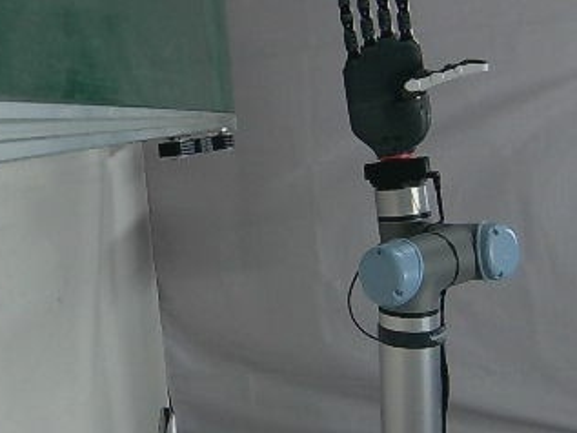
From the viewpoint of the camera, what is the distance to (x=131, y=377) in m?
1.296

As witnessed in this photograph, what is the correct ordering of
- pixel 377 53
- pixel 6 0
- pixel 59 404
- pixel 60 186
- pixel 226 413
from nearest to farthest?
pixel 6 0
pixel 59 404
pixel 60 186
pixel 377 53
pixel 226 413

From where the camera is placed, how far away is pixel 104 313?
115.5 centimetres

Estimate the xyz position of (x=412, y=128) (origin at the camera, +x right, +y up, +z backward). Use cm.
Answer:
(15.9, 11.6, -111.7)

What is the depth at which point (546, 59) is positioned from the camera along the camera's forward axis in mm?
1485

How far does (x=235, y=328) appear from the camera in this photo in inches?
61.77

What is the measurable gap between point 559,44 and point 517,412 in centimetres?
64.4

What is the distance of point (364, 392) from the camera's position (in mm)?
1577

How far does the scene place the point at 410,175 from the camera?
3.685 ft

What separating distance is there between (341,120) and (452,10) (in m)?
0.265

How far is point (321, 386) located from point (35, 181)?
839 millimetres

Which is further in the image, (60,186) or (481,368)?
(481,368)

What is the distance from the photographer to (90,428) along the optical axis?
1.035 meters

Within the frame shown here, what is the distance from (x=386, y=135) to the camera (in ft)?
3.695

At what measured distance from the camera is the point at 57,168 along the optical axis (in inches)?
38.33

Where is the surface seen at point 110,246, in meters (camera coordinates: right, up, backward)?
(-0.260, -0.044, -1.211)

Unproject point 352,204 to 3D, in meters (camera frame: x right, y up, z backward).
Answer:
(0.112, 0.022, -1.525)

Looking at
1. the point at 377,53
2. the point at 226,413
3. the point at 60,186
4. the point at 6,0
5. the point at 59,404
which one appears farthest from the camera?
the point at 226,413

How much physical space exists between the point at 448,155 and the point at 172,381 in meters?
0.653

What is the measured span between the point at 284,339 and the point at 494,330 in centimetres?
36.7

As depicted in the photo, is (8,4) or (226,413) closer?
(8,4)

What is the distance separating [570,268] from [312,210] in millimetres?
454

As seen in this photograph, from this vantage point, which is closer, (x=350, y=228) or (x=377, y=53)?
(x=377, y=53)
